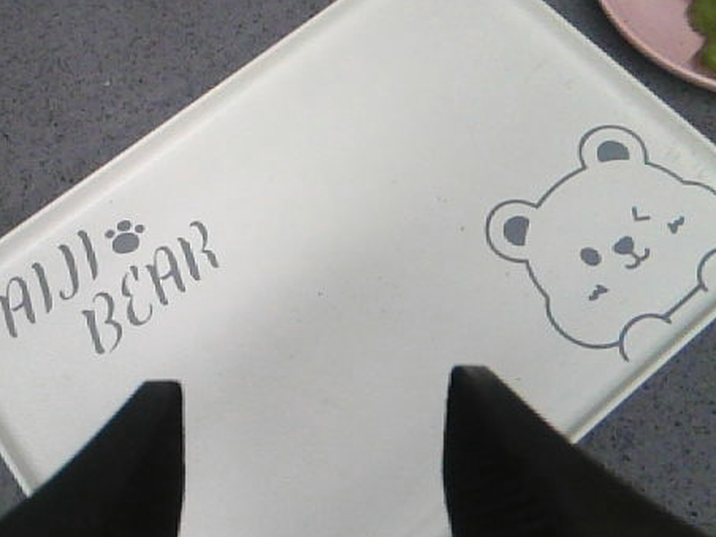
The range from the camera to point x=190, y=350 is 15.7 in.
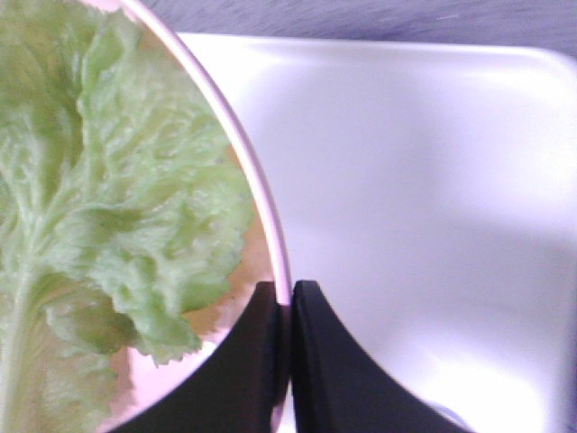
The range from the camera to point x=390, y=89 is 9.1 in.
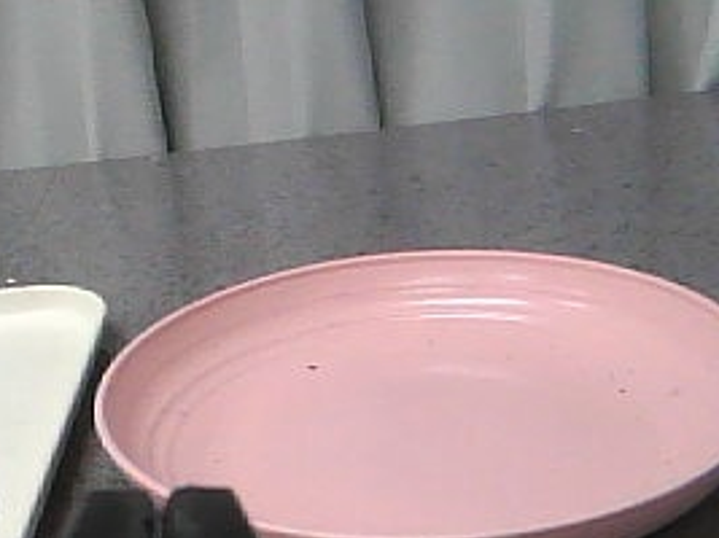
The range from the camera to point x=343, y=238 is 24.6 in.
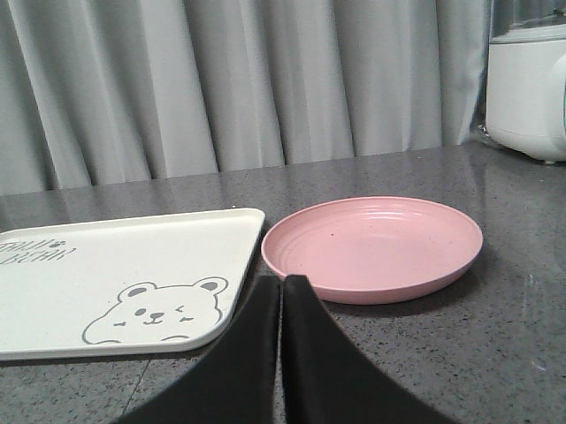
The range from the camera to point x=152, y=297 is 15.8 in.
